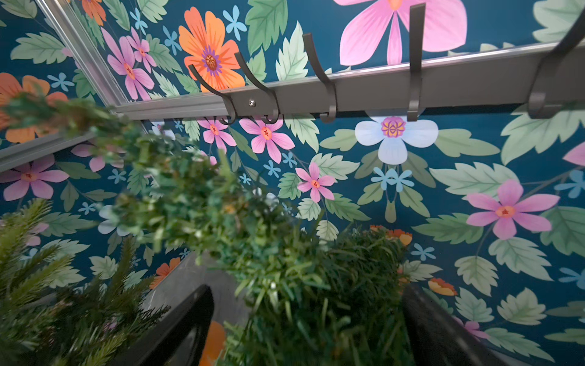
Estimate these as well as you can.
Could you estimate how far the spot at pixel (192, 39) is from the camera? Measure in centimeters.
29.4 centimeters
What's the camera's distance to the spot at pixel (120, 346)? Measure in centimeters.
22.0 centimeters
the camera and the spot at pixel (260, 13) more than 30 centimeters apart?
no
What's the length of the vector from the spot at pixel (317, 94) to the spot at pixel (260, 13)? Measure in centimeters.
11.0 centimeters
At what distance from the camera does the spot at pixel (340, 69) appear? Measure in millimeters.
223 millimeters
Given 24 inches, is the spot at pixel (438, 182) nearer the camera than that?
yes
